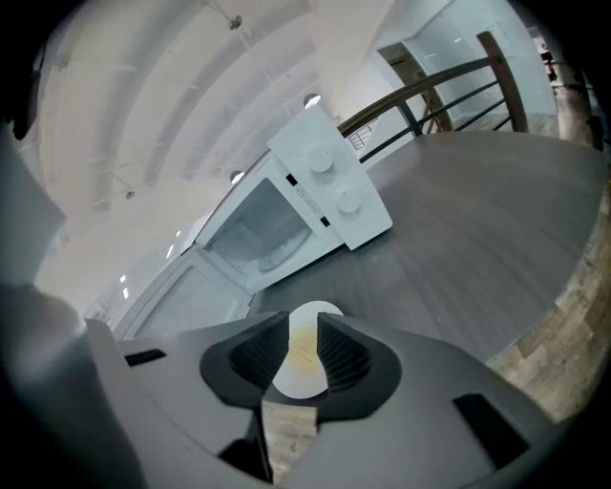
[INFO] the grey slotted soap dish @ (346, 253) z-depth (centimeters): not in the image
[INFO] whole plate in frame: yes
